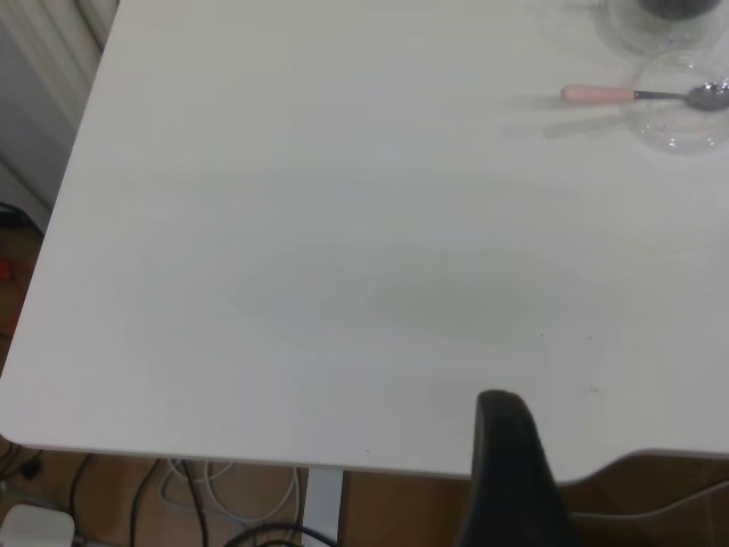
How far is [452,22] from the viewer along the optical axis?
60.7 cm

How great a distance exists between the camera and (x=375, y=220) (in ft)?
1.749

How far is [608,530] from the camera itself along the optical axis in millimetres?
1329

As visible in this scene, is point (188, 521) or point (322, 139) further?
point (188, 521)

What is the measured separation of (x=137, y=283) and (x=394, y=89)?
0.260 meters

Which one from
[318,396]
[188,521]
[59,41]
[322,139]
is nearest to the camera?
[318,396]

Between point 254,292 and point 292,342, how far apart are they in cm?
5.0

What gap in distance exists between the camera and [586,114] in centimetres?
55.6

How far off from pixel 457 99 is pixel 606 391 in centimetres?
26.1

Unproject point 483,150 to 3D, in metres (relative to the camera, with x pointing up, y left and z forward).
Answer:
(0.103, -0.088, 0.551)

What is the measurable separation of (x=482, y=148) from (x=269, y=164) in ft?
0.559

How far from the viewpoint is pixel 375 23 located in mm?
614

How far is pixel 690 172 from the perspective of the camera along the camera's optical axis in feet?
1.727

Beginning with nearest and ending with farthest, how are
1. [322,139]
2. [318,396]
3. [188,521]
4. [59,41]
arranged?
[318,396]
[322,139]
[59,41]
[188,521]

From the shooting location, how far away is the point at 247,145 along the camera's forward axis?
572mm

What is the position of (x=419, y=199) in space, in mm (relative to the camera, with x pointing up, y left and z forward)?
(63, -37, 537)

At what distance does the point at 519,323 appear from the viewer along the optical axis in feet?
1.608

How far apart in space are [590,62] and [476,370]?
0.281 m

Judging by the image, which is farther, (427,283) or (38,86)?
(38,86)

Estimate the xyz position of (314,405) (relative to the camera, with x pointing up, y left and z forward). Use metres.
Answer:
(-0.085, 0.039, 0.478)

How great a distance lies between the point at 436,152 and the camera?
55.4 cm

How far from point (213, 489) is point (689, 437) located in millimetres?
1182

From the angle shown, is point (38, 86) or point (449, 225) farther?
point (38, 86)
